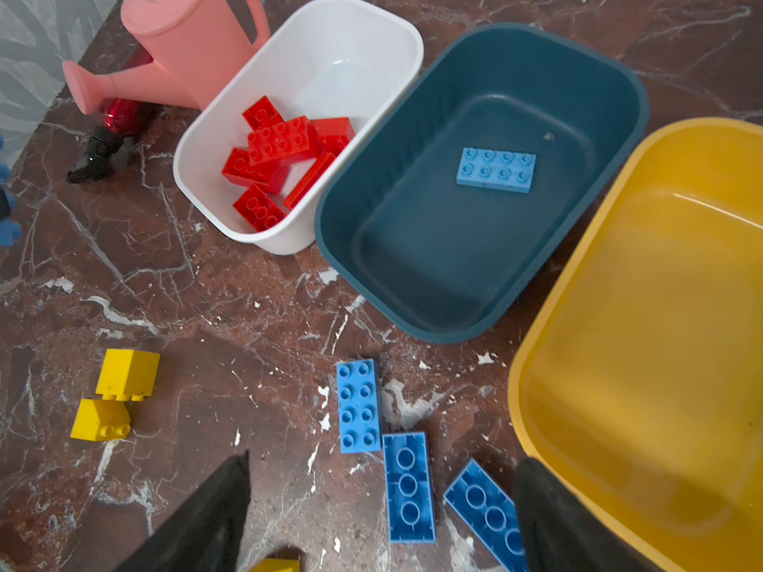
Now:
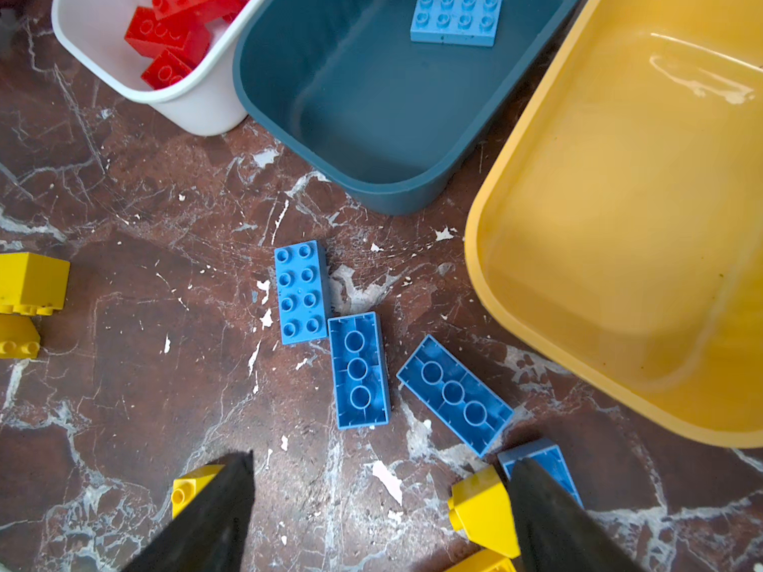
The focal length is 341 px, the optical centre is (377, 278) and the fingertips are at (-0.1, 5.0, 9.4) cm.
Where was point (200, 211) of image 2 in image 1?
[272, 318]
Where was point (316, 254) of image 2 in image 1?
[373, 371]
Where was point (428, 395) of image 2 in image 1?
[471, 517]
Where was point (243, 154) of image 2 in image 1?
[310, 270]
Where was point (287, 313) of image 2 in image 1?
[346, 425]
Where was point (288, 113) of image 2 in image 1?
[351, 241]
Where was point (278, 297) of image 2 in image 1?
[338, 407]
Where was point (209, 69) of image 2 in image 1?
[297, 216]
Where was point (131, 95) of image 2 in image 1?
[233, 236]
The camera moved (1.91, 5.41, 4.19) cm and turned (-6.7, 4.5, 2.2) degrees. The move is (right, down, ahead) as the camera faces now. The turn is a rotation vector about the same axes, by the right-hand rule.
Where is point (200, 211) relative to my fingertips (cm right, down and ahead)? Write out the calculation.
Match in image 1: (272, 318)
Lens distortion: small, but non-square pixels can throw off triangulation
Depth ≈ 27.9 cm
Right of the camera ≈ -14.4 cm
Down from the camera ≈ -5.1 cm
From the fingertips = (right, down, depth) - fingertips = (-14.4, -5.1, 27.9) - (-0.1, 5.0, 9.4) = (-14.3, -10.1, 18.5) cm
Between the fingers? no
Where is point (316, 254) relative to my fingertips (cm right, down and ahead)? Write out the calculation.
Match in image 1: (373, 371)
Lens distortion: small, but non-square pixels can throw off triangulation
Depth ≈ 23.5 cm
Right of the camera = (x - centre x) * depth / focal length = (316 - 377) * 23.5 / 341 = -4.2 cm
Down from the camera = (y - centre y) * depth / focal length = (254 - 278) * 23.5 / 341 = -1.7 cm
From the fingertips = (right, down, depth) - fingertips = (-4.2, -1.7, 23.5) - (-0.1, 5.0, 9.4) = (-4.1, -6.7, 14.1) cm
Between the fingers? no
